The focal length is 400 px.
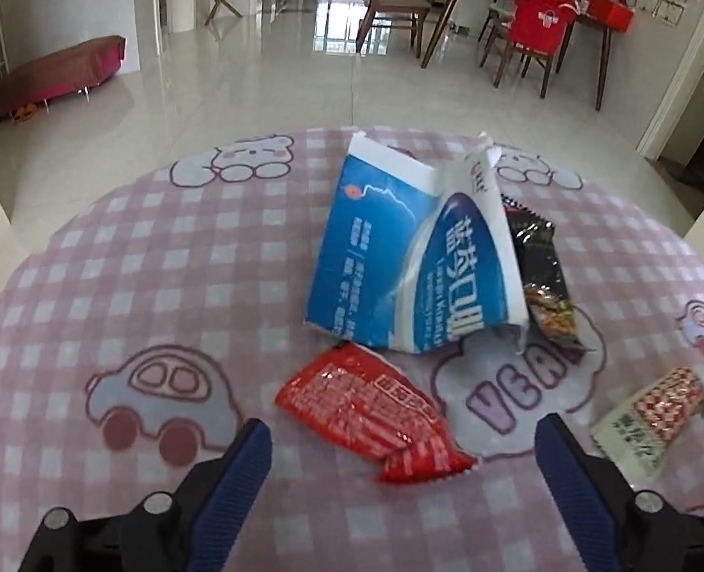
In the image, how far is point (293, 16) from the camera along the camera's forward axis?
3210mm

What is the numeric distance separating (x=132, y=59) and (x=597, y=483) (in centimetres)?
314.6

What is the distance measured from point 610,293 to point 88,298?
0.26m

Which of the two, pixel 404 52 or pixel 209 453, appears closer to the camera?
pixel 209 453

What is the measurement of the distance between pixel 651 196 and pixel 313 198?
222.9 centimetres

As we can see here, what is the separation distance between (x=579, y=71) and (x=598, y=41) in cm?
35.2

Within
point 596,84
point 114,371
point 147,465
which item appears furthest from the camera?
point 596,84

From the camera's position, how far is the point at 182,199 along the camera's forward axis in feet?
0.66

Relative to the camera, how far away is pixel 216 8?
120.07 inches

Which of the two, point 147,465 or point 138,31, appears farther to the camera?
point 138,31

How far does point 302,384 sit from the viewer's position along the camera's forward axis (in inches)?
5.01

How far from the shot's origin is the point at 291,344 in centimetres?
14.5

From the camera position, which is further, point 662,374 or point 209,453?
point 662,374

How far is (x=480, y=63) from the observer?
2.58 meters

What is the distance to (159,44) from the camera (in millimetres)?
2385

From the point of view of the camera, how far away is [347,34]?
9.103 ft

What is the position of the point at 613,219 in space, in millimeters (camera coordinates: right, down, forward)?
(173, -49, 220)

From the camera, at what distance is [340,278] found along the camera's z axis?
0.15m

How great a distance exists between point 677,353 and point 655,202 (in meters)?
2.11

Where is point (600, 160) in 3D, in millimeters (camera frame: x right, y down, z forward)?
(1362, -742, 1808)

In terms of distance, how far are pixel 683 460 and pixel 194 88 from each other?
247.5 centimetres

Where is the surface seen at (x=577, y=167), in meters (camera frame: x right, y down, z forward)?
(1.123, -0.631, 1.702)

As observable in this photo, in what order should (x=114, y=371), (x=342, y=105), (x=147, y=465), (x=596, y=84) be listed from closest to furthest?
(x=147, y=465), (x=114, y=371), (x=342, y=105), (x=596, y=84)
